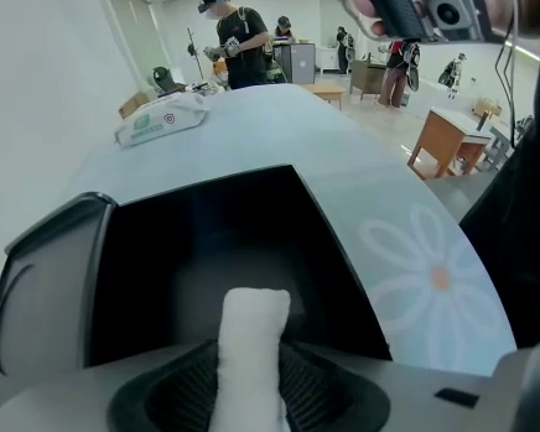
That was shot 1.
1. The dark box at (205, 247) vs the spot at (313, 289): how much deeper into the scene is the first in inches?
0.9
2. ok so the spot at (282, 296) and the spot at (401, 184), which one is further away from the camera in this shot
spot at (401, 184)
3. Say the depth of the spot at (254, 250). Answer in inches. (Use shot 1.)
5.9
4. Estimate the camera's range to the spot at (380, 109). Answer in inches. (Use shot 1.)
104.6
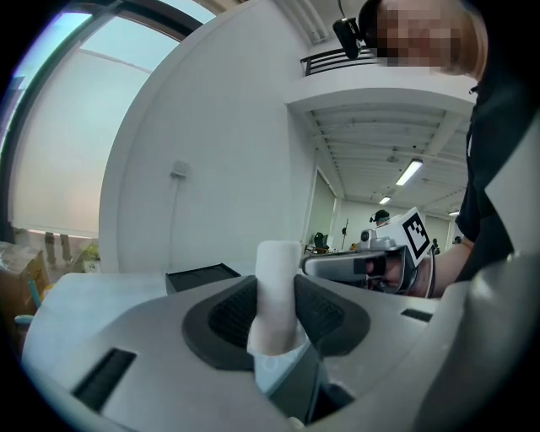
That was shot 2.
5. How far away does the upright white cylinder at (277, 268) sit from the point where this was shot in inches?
3.8
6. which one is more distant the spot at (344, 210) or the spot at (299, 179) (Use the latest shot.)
spot at (344, 210)
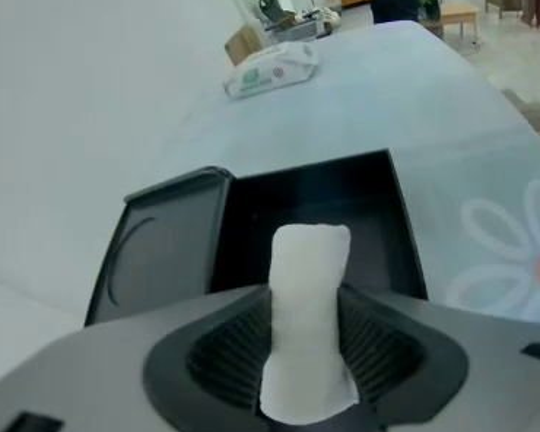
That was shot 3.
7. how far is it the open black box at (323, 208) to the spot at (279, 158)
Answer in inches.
4.2
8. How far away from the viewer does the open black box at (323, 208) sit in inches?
7.6
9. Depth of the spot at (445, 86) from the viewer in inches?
7.9
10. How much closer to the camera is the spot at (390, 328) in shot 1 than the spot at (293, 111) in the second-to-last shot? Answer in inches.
49.6
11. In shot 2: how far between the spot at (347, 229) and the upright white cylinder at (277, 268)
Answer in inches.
204.5
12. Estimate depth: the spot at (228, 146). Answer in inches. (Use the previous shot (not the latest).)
32.2
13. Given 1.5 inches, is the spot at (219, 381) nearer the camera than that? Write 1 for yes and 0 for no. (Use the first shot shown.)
0
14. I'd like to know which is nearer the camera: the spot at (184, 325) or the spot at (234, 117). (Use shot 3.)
spot at (184, 325)
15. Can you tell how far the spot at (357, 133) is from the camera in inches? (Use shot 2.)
66.8
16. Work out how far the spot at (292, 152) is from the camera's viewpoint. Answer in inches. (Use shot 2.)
61.6
